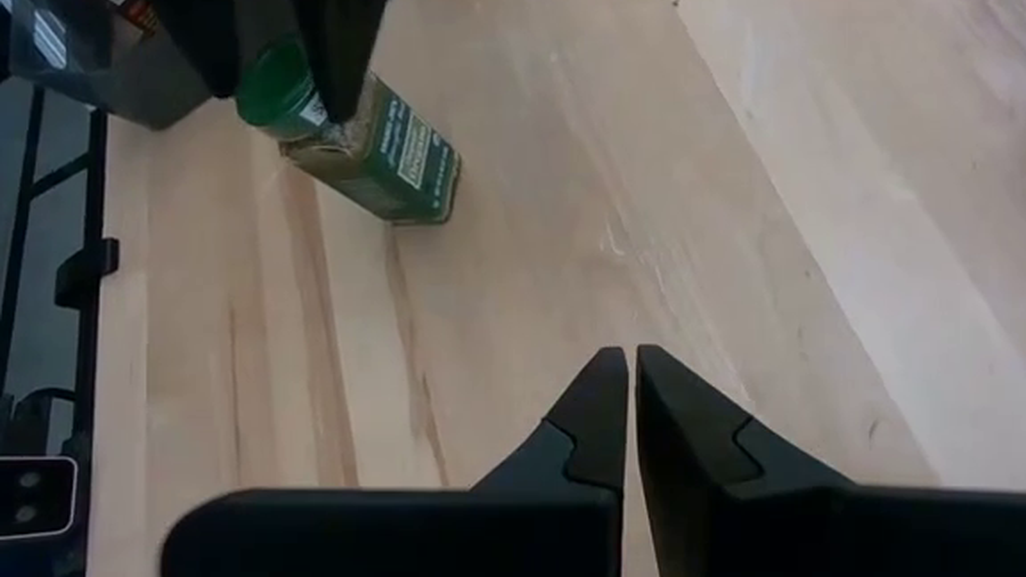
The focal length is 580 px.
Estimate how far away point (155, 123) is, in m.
0.420
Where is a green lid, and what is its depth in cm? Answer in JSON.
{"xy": [278, 98], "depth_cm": 22.3}
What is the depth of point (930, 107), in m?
0.242
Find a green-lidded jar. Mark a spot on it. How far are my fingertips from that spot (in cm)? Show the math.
Where the fingertips would meet: pixel (626, 364), depth ≈ 10.9 cm
Green-lidded jar: pixel (382, 157), depth ≈ 25.6 cm
Ahead = object depth - fingertip depth = 25.6 - 10.9 = 14.7 cm
Right of the fingertips ≈ -9.5 cm
Down from the fingertips ≈ -6.7 cm
Total distance = √(ahead² + right² + down²) = √(14.7² + (-9.5)² + (-6.7)²) = 18.7 cm
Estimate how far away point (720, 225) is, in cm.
25.8
